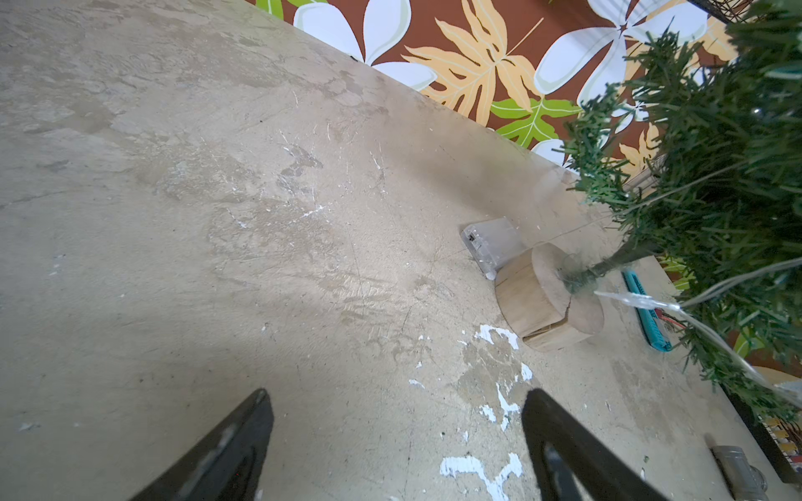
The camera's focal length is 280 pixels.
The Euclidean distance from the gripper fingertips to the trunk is 23.0 cm.
